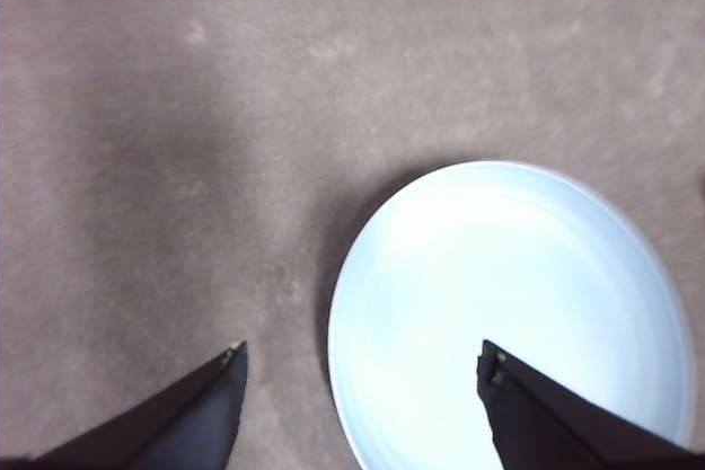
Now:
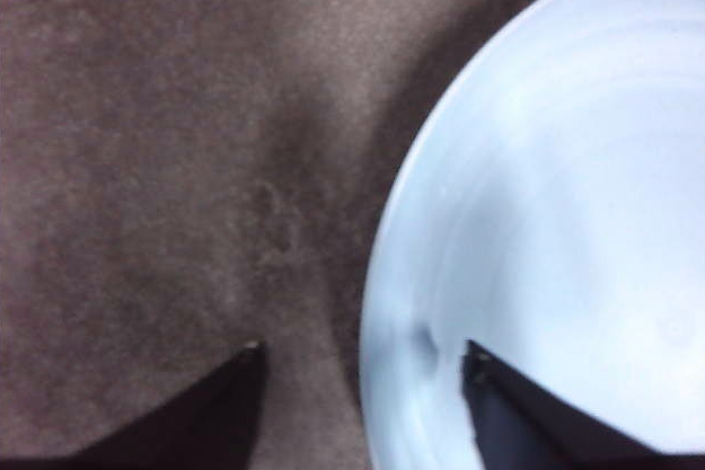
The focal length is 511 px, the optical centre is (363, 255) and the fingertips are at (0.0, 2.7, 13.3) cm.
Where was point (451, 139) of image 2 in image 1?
[373, 241]
